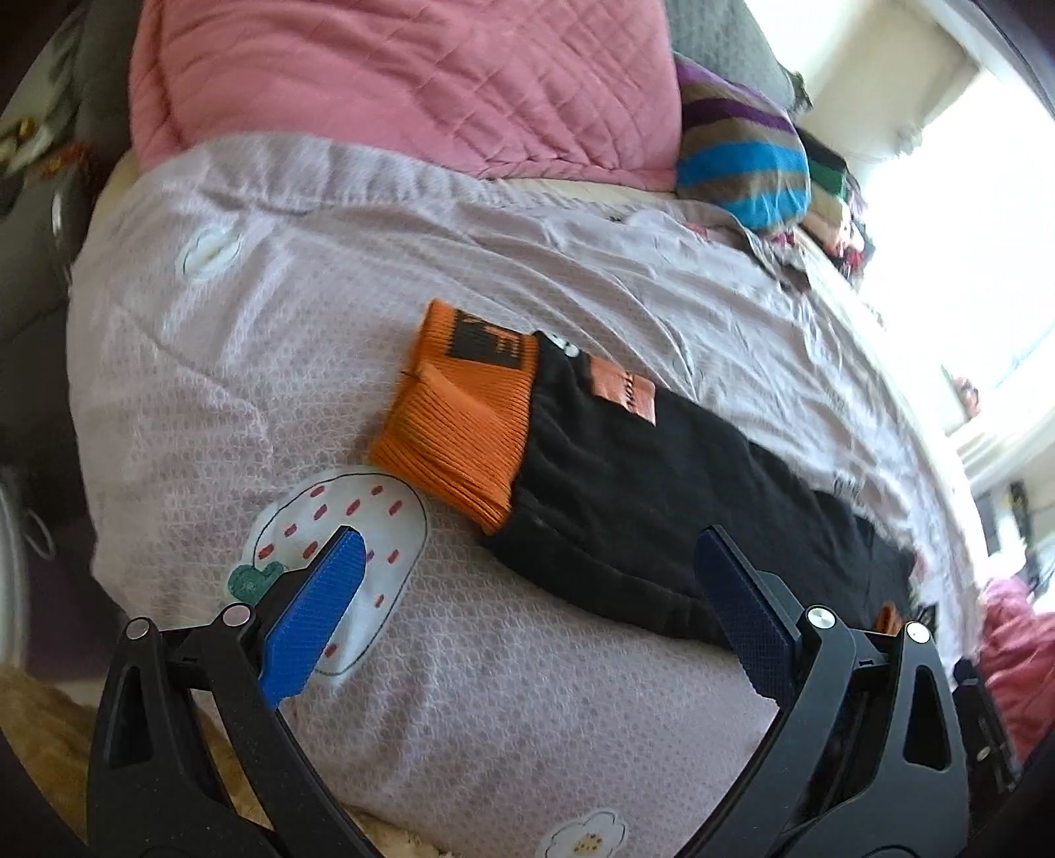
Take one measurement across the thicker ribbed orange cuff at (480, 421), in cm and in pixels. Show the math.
True span: about 5.2 cm
Endpoints: (397, 387), (526, 441)
Span in the image = sqrt((526 - 397)^2 + (441 - 387)^2) = 140 px
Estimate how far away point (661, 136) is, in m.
0.445
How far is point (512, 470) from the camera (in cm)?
14.5
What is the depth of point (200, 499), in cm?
9.6
